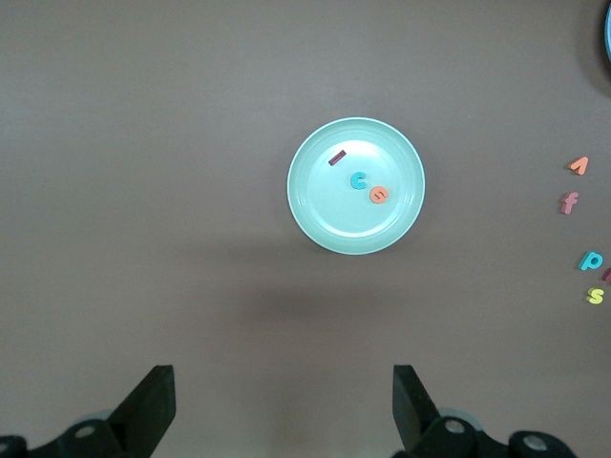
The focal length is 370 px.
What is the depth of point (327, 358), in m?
0.604
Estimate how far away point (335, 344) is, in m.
0.600
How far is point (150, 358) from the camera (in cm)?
61.2
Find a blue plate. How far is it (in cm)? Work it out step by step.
Location: (355, 155)
Endpoints: (287, 186), (424, 186)
Span in pixels = 424 - 287 = 137 px
True span ≈ 19.5 cm
Depth = focal length · true span / span in pixels = 370 · 19.5 / 137 = 52.7 cm
